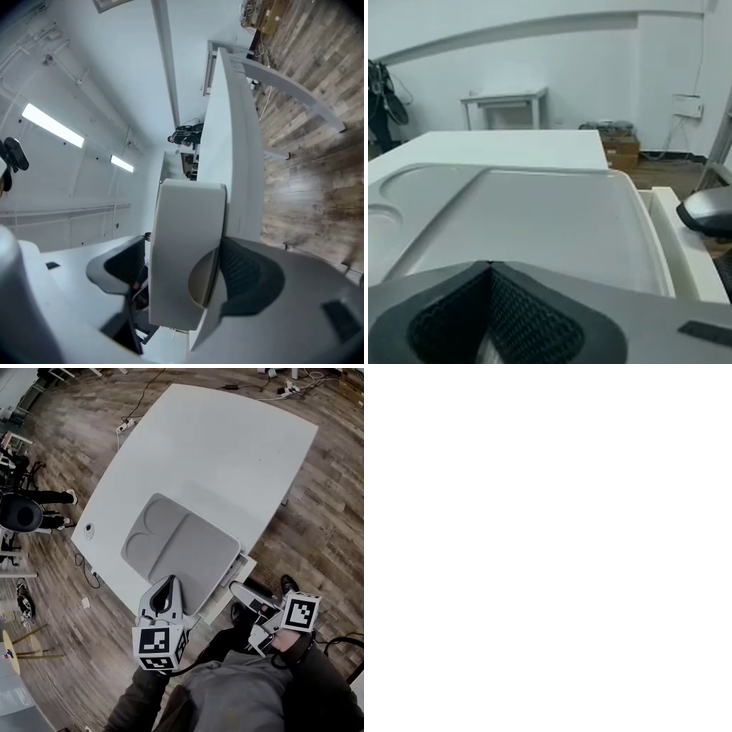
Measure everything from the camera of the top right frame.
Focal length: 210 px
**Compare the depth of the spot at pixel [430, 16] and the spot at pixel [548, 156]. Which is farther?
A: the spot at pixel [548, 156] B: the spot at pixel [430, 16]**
B

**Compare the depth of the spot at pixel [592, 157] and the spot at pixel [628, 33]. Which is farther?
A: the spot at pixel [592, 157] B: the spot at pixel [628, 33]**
B

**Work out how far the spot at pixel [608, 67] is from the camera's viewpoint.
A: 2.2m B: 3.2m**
A

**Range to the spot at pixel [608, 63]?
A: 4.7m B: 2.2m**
B

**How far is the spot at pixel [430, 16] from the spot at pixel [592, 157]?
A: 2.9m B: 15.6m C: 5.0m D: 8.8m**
A

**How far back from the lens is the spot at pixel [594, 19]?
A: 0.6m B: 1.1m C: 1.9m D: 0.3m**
C

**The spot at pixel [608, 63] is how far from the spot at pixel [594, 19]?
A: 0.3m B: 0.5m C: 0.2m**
B

